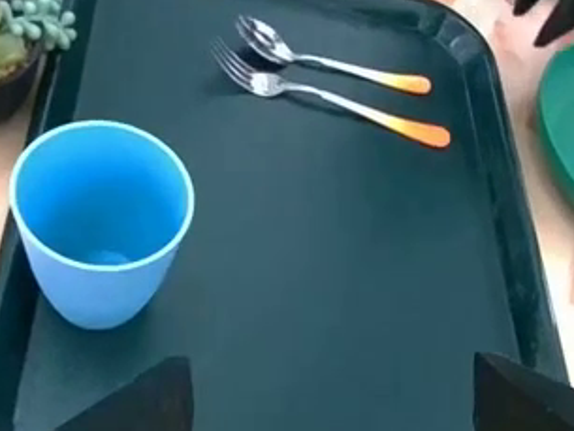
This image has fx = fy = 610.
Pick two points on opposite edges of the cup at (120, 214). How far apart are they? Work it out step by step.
Physical span: about 7.9 cm
Edges: (25, 249), (192, 189)
Apparent span = sqrt((192 - 25)^2 + (249 - 189)^2) = 177 px
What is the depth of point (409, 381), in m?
0.39
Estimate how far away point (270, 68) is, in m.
0.48
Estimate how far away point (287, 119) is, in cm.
46.5
